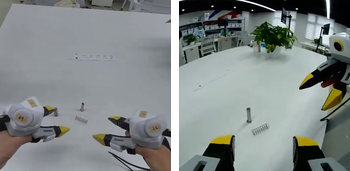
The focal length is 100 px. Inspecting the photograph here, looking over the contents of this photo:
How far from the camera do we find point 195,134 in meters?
0.212

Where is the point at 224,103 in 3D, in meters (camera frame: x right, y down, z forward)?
(-0.153, 0.065, 0.344)

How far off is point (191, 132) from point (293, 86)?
0.486 m

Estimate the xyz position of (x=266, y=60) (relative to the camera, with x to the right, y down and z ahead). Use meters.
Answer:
(0.013, -0.207, 0.785)

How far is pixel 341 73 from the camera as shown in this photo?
0.177 m

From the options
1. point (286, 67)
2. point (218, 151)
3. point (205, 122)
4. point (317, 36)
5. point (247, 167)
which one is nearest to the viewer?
point (218, 151)

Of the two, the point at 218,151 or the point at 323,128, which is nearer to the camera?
the point at 218,151

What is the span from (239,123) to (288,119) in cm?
15.8

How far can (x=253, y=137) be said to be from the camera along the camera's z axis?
0.238 metres

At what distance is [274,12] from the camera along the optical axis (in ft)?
16.487

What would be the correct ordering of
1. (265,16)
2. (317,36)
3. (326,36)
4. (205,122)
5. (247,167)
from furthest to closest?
(265,16) > (317,36) > (326,36) > (205,122) > (247,167)

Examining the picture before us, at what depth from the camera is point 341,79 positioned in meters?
0.150

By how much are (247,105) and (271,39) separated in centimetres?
59.7

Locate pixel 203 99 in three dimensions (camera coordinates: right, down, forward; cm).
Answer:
(-25.7, 5.6, 34.6)

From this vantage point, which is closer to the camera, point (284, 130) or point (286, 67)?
point (284, 130)

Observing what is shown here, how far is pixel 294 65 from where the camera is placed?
29.47 inches

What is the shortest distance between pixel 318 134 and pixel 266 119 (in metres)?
0.184

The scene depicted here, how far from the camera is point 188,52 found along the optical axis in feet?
6.393

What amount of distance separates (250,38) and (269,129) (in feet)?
5.958

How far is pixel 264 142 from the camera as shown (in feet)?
0.745

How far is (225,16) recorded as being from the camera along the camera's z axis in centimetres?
448.1

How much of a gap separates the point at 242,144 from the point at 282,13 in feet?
7.314

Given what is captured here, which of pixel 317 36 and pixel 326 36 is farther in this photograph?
pixel 317 36
